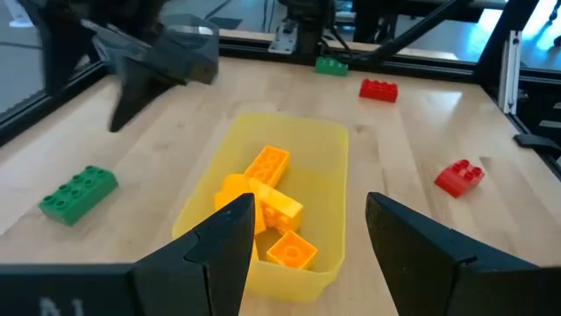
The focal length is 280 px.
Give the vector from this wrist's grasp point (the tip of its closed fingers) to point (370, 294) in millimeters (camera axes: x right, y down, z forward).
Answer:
(64, 94, 129)

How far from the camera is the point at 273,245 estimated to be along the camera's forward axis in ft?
0.875

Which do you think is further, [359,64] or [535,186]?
[359,64]

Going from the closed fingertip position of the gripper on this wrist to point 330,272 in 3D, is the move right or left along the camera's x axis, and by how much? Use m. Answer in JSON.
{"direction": "right", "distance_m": 0.022}

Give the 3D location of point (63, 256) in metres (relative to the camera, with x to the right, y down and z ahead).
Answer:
(-0.196, 0.085, 0.251)

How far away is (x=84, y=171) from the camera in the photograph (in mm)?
304

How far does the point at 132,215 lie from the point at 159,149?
107 mm

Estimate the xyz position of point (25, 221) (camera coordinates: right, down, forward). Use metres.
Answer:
(-0.252, 0.060, 0.276)

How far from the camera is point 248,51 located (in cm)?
59.5

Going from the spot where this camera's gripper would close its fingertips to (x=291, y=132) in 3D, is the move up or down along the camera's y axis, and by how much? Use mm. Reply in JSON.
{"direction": "up", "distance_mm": 52}

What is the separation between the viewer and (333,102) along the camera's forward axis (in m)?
0.483

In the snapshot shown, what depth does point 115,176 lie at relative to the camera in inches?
12.91

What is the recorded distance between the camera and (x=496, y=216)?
310mm

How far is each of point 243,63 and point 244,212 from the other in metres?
0.546

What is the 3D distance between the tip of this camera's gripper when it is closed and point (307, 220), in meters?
0.190

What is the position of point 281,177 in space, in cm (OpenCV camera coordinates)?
(-0.1, 2.0, 33.9)

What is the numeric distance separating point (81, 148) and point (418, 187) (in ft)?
1.390

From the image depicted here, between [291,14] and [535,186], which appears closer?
[535,186]

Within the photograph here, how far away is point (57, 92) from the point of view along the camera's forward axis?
259 millimetres

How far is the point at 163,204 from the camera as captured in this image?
0.301 metres

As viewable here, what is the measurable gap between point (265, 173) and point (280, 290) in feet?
0.416

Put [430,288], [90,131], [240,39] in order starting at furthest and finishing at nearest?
[240,39] → [90,131] → [430,288]

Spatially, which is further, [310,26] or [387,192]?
[310,26]

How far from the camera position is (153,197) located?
1.008 feet

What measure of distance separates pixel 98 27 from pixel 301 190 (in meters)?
0.240

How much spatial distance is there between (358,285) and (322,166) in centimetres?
14.5

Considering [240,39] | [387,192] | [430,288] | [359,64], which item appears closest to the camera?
[430,288]
